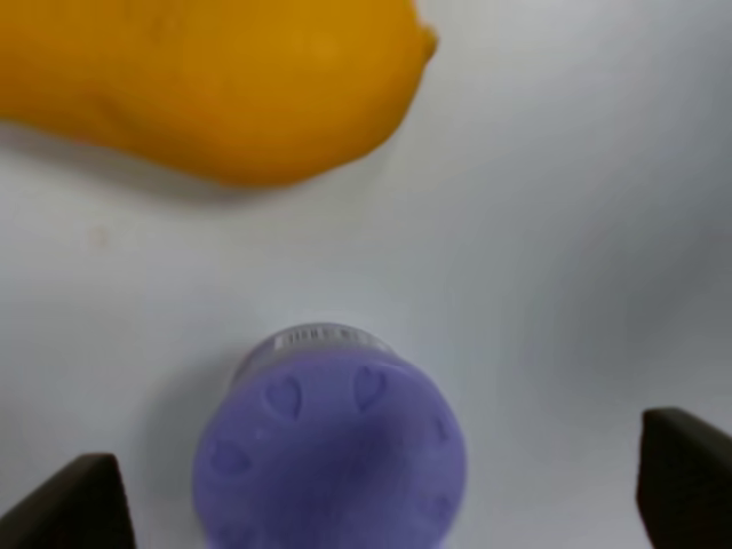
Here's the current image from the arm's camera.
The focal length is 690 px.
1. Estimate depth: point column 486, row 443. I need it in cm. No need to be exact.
23 centimetres
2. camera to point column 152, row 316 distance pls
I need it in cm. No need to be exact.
21 centimetres
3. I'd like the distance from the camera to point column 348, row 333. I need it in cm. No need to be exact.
20 centimetres
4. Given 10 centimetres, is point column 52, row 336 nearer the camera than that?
No
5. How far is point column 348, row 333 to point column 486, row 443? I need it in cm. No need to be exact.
7 centimetres
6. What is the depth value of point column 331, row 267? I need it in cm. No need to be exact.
21 centimetres
